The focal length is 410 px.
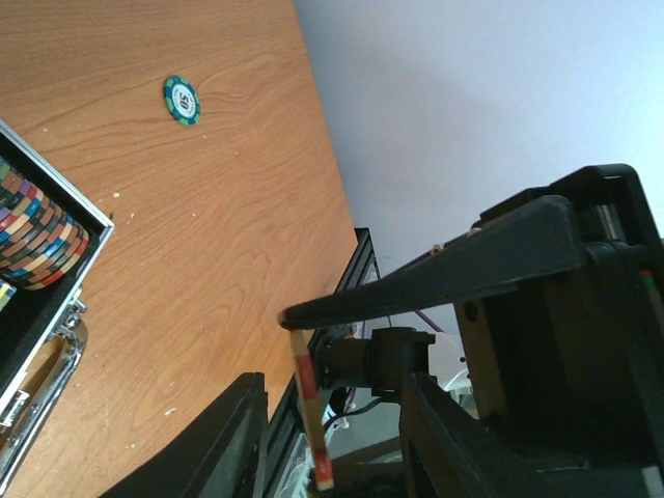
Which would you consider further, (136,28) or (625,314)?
(136,28)

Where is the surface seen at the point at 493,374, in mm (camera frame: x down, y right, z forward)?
(43, 57, 139)

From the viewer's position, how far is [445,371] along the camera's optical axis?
0.447 m

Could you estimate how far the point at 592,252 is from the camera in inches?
3.93

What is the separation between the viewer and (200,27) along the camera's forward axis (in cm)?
37.3

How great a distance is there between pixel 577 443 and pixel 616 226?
59 millimetres

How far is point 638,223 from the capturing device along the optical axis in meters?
0.108

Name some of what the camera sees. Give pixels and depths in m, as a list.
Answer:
- small green poker chip [183,100]: 0.340 m

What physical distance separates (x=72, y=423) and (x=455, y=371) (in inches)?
14.00

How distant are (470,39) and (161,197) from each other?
0.507 metres

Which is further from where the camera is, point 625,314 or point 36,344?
point 36,344

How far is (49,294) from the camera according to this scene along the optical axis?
19.3cm

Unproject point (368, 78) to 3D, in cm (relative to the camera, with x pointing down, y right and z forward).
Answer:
(-27.7, 6.5, 65.2)

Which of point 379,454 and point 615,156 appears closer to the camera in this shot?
point 379,454

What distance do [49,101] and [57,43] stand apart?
3.9 centimetres

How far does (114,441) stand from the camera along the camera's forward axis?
255 millimetres

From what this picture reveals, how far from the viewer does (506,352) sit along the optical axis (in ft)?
0.451

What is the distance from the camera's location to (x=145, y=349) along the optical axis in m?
0.285
